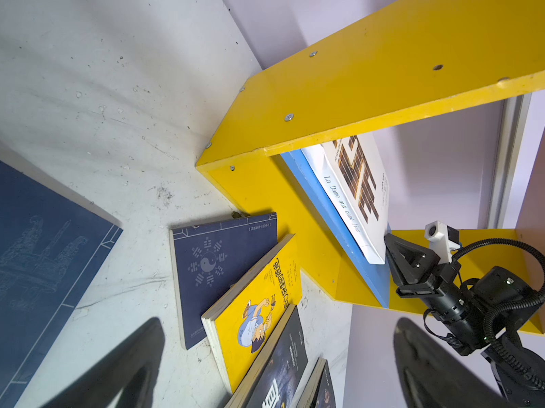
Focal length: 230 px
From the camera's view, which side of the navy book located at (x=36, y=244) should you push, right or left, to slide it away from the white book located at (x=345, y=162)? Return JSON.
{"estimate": "right"}
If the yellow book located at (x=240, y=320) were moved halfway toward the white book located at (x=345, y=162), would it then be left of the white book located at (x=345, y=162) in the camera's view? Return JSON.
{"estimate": "yes"}
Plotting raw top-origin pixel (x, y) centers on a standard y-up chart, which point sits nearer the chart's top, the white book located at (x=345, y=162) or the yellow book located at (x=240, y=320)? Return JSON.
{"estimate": "the yellow book"}
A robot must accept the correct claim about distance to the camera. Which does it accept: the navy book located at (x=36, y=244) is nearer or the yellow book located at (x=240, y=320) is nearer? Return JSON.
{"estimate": "the navy book is nearer"}
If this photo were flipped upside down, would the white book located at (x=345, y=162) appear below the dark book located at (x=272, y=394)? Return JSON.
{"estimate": "yes"}
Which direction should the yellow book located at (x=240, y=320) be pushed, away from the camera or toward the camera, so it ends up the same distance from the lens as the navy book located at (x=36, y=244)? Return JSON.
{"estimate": "toward the camera"}
